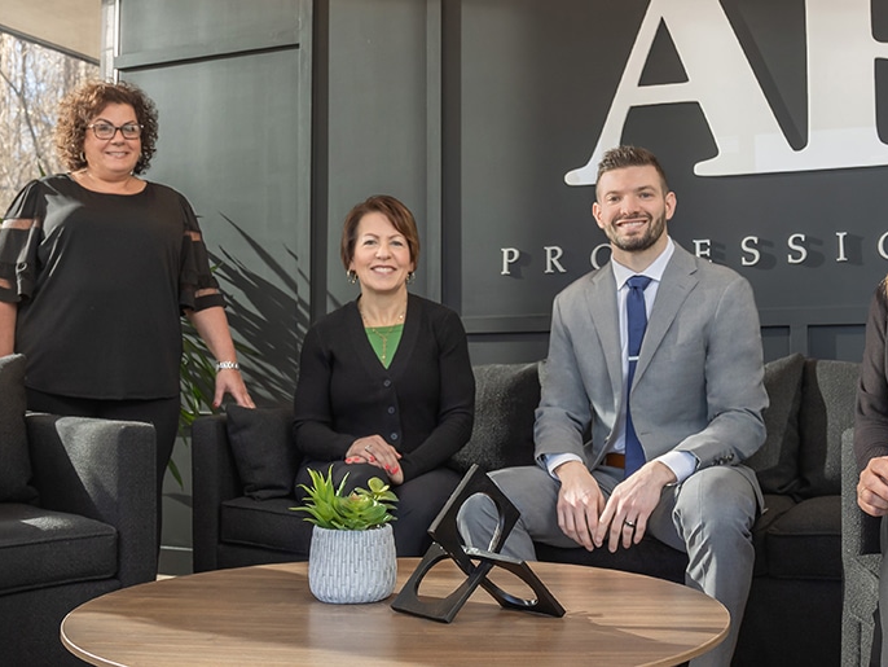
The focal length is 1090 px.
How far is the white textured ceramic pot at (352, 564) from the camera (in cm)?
181.2
